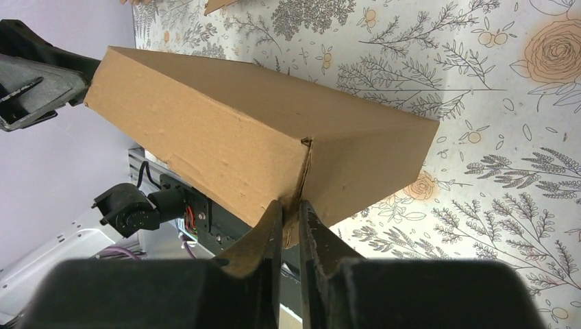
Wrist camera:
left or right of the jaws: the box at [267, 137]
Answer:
left
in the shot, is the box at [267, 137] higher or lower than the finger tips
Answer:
In the shot, the box at [267, 137] appears higher than the finger tips.
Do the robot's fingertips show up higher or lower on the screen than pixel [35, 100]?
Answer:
In the photo, the robot's fingertips appear lower than pixel [35, 100].
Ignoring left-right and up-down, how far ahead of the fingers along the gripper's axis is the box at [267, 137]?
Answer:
The box at [267, 137]: 23 mm.
